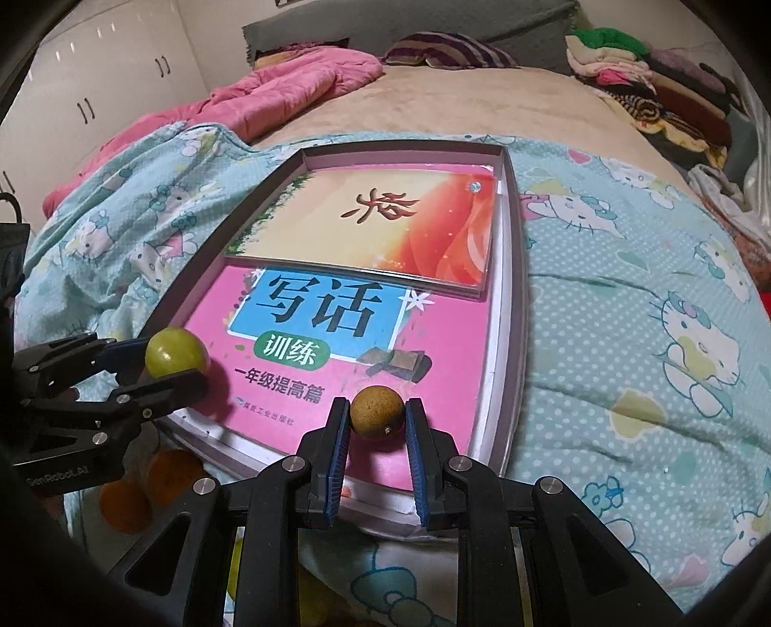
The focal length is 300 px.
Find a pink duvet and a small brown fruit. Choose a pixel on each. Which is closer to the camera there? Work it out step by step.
Pink duvet: at (269, 96), depth: about 47.8 cm
Small brown fruit: at (376, 408), depth: about 10.9 cm
Compare the depths: 10.9 < 47.8
Closer to the camera: small brown fruit
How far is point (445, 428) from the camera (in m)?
0.13
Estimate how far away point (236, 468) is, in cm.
11.1
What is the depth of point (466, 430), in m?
0.12
